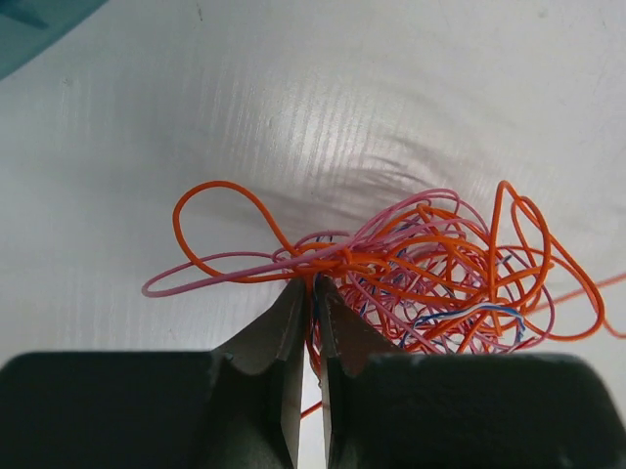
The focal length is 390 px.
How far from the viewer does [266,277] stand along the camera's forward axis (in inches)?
5.90

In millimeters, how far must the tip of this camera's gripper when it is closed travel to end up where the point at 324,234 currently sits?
26

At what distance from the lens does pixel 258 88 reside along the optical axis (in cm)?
13.8

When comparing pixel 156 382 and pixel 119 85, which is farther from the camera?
pixel 119 85

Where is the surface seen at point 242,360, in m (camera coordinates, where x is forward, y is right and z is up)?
(0.072, -0.011, -0.022)

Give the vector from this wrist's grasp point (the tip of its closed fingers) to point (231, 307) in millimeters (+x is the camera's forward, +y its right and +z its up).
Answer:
(18, -29, -11)

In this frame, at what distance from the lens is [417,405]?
32 mm

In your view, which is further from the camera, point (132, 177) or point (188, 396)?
point (132, 177)

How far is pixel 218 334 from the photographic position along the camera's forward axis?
0.172m

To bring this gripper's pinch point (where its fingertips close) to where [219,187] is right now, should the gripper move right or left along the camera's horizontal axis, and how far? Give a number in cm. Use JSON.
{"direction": "left", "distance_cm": 3.0}

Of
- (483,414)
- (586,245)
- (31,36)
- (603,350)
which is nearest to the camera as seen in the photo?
(483,414)

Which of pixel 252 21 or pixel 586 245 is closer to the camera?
pixel 252 21

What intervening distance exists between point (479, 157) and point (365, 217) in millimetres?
56

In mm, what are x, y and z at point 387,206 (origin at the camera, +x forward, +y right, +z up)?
(162, 37, 16)

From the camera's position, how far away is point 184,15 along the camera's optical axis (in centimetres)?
12.7

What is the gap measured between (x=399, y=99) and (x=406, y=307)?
89mm

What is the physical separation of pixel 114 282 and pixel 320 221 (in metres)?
0.086

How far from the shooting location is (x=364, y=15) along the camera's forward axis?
0.135 m

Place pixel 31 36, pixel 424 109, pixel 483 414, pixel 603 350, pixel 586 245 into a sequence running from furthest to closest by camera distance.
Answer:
pixel 603 350, pixel 586 245, pixel 424 109, pixel 31 36, pixel 483 414

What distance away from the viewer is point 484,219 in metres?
0.172

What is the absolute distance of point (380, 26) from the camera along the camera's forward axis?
0.137 metres

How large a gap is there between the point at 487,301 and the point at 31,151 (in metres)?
0.178

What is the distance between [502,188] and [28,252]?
18.9 cm

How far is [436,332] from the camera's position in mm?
158

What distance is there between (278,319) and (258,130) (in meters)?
0.077

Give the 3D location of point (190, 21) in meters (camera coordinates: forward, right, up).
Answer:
(0.128, -0.037, 0.075)

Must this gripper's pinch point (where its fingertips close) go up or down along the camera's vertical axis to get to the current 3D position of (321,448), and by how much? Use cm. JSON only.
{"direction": "down", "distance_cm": 9.4}
